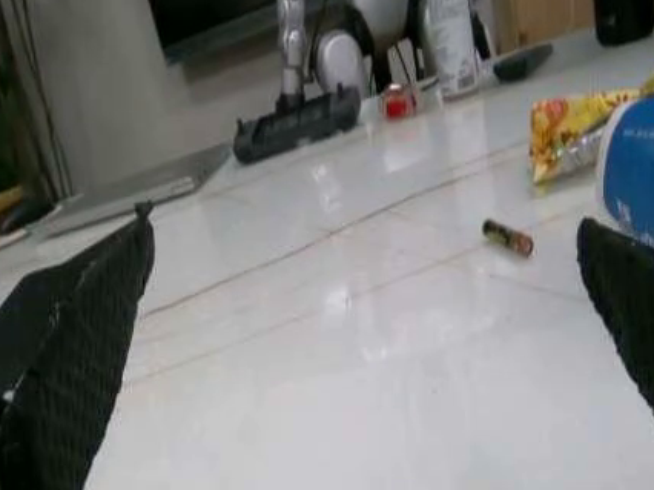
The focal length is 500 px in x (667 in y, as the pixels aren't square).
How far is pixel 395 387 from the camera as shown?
26.8cm

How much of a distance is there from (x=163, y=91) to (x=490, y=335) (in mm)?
2653

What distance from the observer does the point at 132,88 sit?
104.98 inches

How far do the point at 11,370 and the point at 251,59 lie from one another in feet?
8.553

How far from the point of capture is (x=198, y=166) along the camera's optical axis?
0.791 metres

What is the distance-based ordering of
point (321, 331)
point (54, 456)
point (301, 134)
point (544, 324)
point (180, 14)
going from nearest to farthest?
point (54, 456)
point (544, 324)
point (321, 331)
point (301, 134)
point (180, 14)

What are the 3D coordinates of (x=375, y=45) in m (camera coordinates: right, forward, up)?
(0.103, 1.048, 0.317)

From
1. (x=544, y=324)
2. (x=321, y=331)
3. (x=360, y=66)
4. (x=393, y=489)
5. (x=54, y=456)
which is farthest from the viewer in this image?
(x=360, y=66)

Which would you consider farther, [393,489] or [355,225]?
[355,225]

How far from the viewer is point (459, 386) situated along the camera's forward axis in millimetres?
255

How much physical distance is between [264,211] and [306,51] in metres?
0.568

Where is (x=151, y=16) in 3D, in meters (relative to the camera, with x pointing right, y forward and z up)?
(-0.918, 2.541, 0.896)

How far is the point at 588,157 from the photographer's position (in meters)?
0.384

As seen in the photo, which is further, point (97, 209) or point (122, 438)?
point (97, 209)

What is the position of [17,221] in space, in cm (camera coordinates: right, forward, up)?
(-60.3, 94.7, 3.4)

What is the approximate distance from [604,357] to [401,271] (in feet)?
0.495

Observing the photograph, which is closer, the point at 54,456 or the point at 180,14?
the point at 54,456

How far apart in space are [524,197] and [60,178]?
2.919m

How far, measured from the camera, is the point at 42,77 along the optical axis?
106.47 inches

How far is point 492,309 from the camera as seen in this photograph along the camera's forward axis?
0.296 metres

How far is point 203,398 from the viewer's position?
0.315 m

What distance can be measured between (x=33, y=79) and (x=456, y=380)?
305.3 cm

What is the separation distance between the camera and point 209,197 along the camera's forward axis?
0.694 meters
